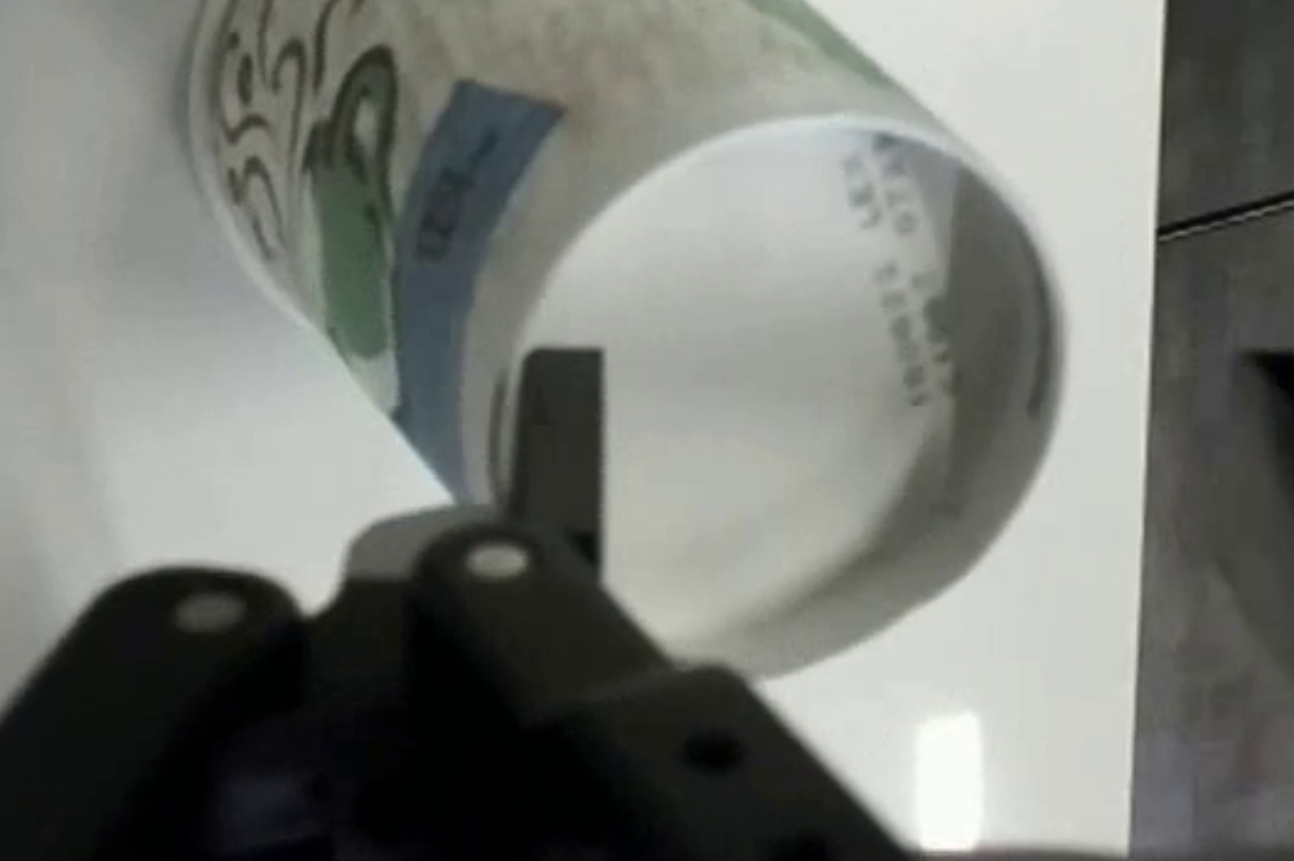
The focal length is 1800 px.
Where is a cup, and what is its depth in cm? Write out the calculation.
Position in the image: (552, 141)
Edges: (412, 444), (826, 23)
Span in pixels = sqrt((826 - 412)^2 + (444 - 23)^2) = 590 px
Physical span: about 6.1 cm
Depth = focal length * physical span / span in pixels = 1800 * 6.1 / 590 = 18.6 cm
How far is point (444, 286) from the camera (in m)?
0.179
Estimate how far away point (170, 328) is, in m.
0.268
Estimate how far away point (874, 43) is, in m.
0.290
